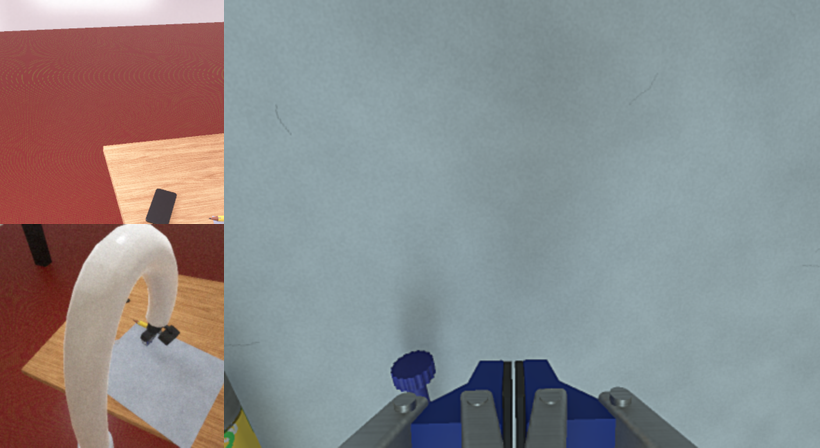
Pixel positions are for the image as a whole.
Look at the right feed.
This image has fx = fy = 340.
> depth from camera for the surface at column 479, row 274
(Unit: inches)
4 inches
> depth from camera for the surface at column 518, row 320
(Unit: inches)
4 inches
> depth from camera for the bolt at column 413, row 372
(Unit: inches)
4 inches
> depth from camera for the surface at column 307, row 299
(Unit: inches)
4 inches
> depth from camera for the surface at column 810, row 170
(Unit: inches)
4 inches
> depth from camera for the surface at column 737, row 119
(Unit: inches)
4 inches
